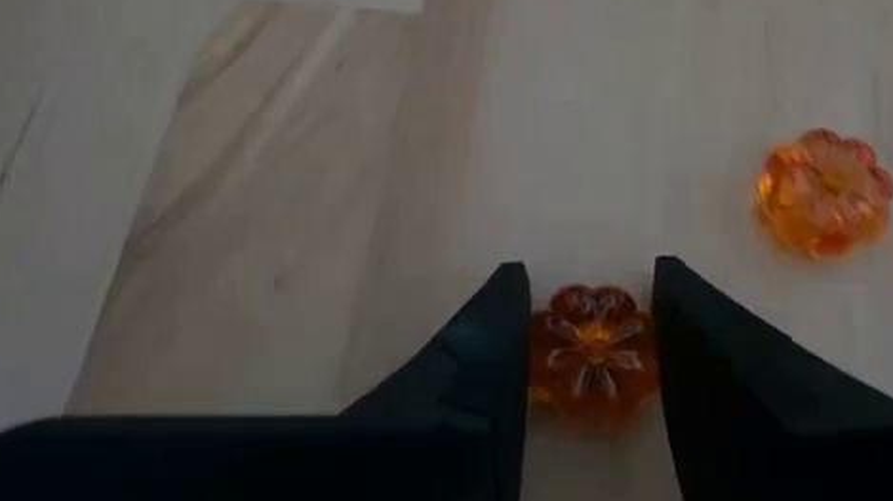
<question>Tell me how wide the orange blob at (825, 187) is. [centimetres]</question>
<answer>2.1 cm</answer>
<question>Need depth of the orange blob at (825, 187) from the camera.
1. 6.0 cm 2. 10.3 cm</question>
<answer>2. 10.3 cm</answer>
